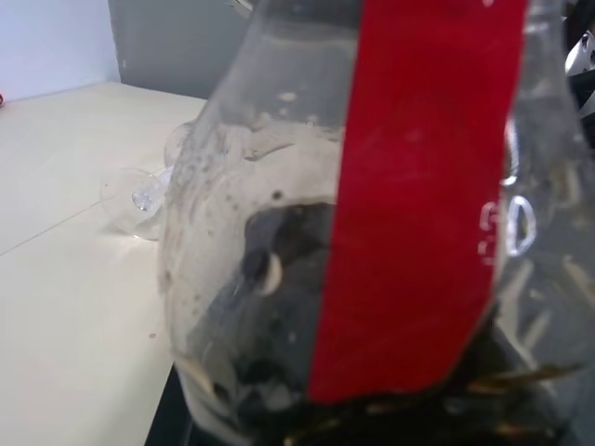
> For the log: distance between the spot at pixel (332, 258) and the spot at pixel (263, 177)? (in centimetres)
4.3cm
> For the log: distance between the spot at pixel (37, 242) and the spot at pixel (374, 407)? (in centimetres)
34.1cm
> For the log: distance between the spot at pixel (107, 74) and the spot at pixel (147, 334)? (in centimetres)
84.3cm
